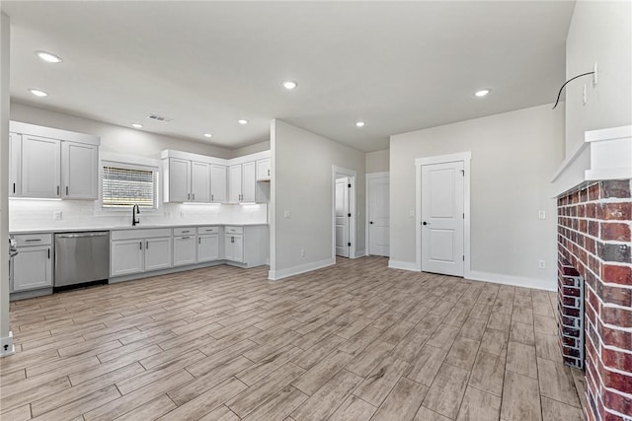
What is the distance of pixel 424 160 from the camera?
4.89m

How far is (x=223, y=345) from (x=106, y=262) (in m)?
3.17

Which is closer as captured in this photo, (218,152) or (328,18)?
(328,18)

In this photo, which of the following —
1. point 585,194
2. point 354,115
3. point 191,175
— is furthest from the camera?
point 191,175

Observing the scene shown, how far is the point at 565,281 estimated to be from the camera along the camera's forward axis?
80.5 inches

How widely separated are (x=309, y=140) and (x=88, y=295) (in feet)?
14.0

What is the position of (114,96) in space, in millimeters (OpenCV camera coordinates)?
(-2774, -1573, 3586)

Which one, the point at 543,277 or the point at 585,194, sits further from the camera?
the point at 543,277

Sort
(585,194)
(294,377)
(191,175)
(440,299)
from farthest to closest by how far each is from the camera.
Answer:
(191,175) > (440,299) > (294,377) > (585,194)

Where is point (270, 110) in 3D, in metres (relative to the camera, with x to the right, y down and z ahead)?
(-0.72, -1.57, 4.10)

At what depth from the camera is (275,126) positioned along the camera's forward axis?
14.6 feet

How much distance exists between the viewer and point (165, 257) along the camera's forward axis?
480cm

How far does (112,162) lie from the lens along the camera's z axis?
4.72 m

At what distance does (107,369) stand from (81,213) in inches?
143

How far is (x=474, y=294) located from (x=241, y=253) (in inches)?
161

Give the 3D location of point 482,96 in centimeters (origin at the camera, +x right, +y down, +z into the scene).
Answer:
(226, -155, 354)

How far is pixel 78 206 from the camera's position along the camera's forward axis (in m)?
4.37

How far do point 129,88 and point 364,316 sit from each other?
403cm

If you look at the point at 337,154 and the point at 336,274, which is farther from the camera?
the point at 337,154

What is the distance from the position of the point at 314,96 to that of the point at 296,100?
280mm

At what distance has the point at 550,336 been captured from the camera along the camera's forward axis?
238cm

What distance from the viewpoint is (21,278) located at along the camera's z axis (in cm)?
342

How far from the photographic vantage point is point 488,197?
4273mm
